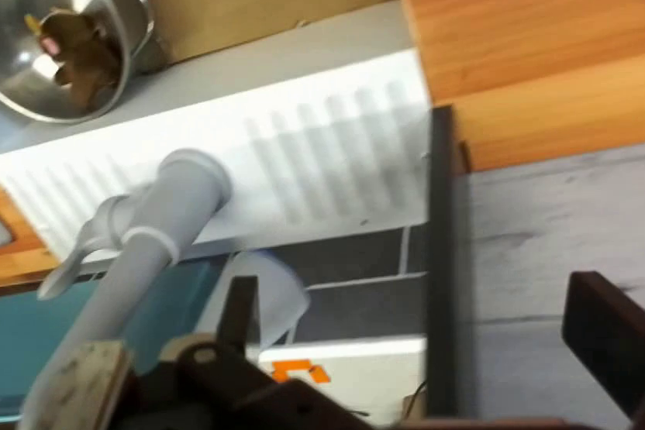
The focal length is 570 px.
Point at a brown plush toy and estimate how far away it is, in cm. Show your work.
Position in the image: (68, 32)
Opposite edges: (57, 63), (103, 31)
Span in the image = √((103 − 57)² + (63 − 31)²) = 56 px
True span ≈ 3.9 cm
Distance from the camera = focal length × true span / span in the image = 570 × 3.9 / 56 = 39.7 cm
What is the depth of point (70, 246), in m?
0.455
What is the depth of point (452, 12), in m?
0.283
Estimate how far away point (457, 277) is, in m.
0.221
